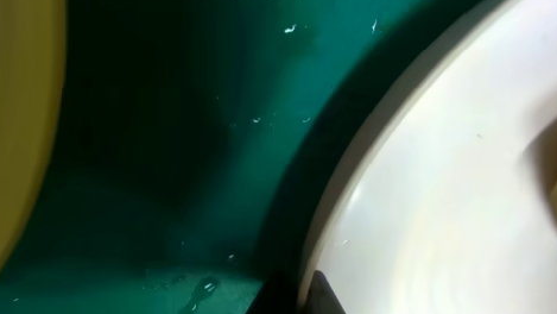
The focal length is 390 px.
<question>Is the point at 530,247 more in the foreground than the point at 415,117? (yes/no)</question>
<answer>no</answer>
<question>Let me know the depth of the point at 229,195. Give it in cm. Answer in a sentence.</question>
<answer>The point at 229,195 sits about 8.8cm away.</answer>
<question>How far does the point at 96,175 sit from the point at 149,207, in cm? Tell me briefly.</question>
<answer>Just about 1.3cm.</answer>
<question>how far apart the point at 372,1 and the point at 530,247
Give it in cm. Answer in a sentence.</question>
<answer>It comes to 10.0cm.</answer>
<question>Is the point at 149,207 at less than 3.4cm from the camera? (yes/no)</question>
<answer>no</answer>
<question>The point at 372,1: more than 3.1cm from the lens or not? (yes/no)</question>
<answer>yes</answer>
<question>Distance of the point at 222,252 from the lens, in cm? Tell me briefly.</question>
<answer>9.4cm or so.</answer>
